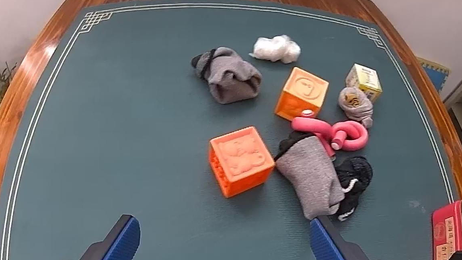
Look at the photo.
> If you scatter-plot the objects' pixel coordinates on matplotlib's default y-up axes without inverting them, which of the orange block located at column 240, row 160 or the bundled grey sock located at column 228, row 74 is plotted higher?
[A] the orange block
[B] the bundled grey sock
A
> Nudge the black sock located at column 354, row 178 a little rightward in the picture: are the bundled grey sock located at column 228, row 74 and the black sock located at column 354, row 178 then further apart or closer together?
[A] further apart
[B] closer together
A
> If the photo were rotated 180 degrees, which side of the bundled grey sock located at column 228, row 74 would the small rolled grey sock located at column 357, row 104 be on, left or right?
[A] left
[B] right
A
> Suppose the picture is mirrored left-to-right. Is the small rolled grey sock located at column 357, row 104 then to the right or left of the orange block located at column 240, row 160?
[A] right
[B] left
B
> Suppose a robot must pull the black sock located at column 354, row 178, not push it, so it lines up with the image centre. Which side of the black sock located at column 354, row 178 should the gripper hold, right or left?
[A] right
[B] left
B
